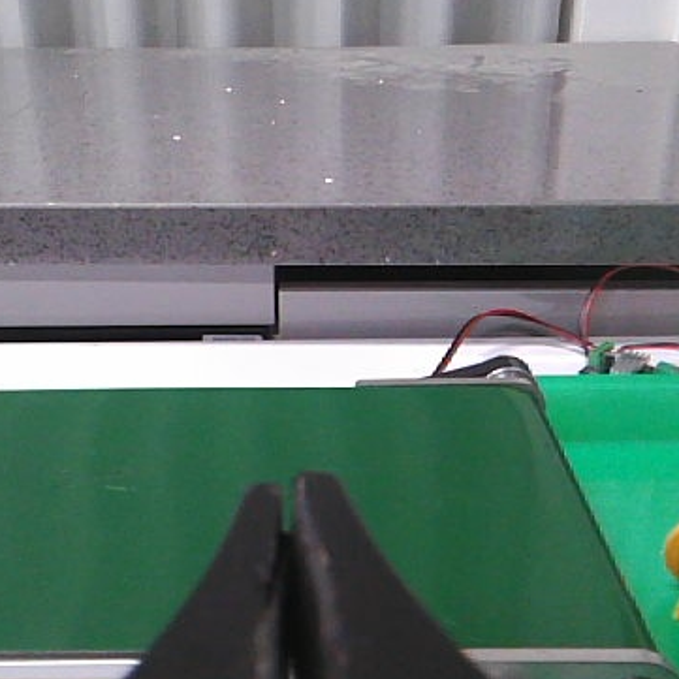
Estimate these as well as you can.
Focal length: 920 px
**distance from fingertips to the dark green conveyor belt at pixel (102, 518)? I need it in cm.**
About 21.6 centimetres.

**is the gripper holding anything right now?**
no, nothing

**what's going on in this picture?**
dark gripper fingers are over an empty dark green conveyor belt, with a bright green surface and red and black wires on the right and a speckled gray counter behind.

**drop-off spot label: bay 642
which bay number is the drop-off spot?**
bay 642

